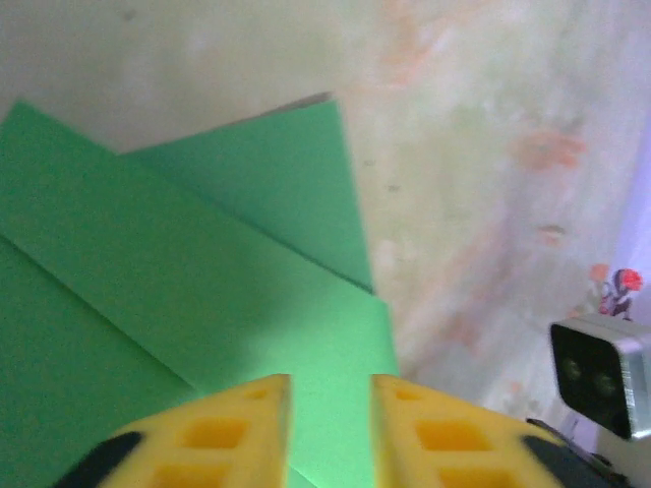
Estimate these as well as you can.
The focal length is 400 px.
(1) whats the distance to the green paper at (222,304) from the gripper fingers
A rough figure will do.
Solution: 3 centimeters.
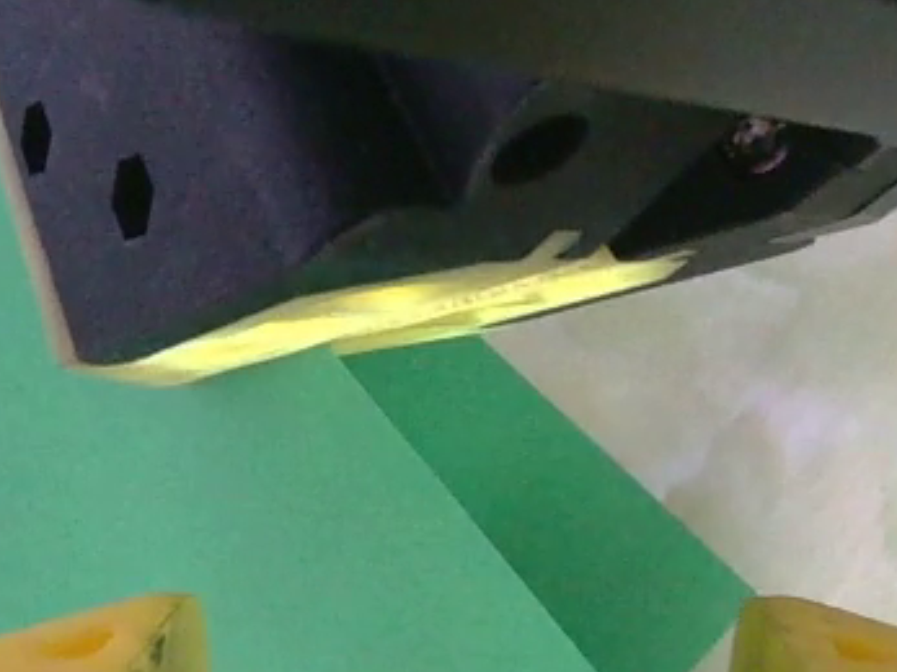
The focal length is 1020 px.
(2) whats the distance to the green paper at (642,595) from the gripper fingers
A rough figure will do.
Solution: 5 centimeters.
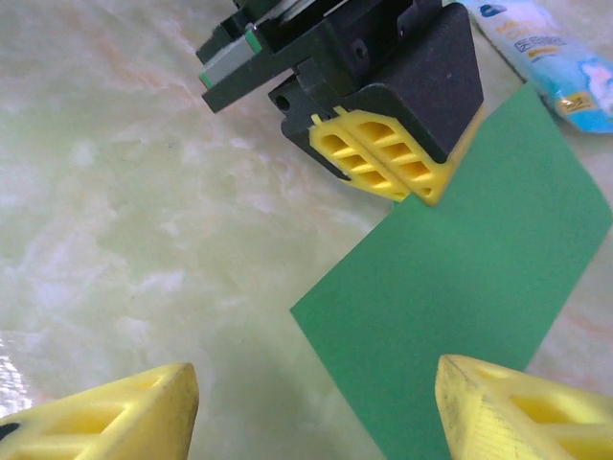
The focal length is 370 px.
(3) whats the distance to the green paper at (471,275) from the gripper fingers
A rough figure will do.
Solution: 10 centimeters.
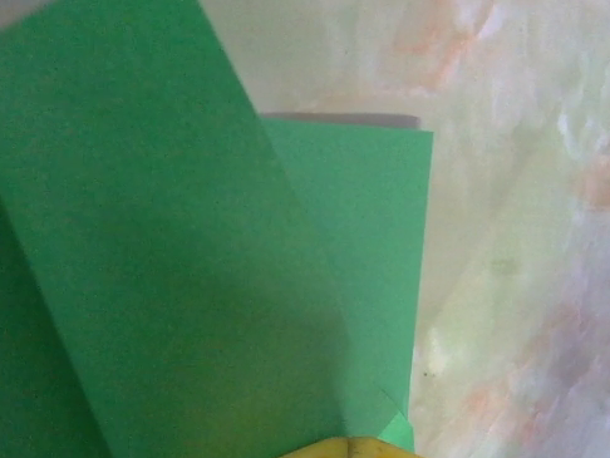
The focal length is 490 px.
(4) whats the distance to the bright green paper sheet at (222,256) from the gripper fingers
A rough figure will do.
Solution: 5 centimeters.
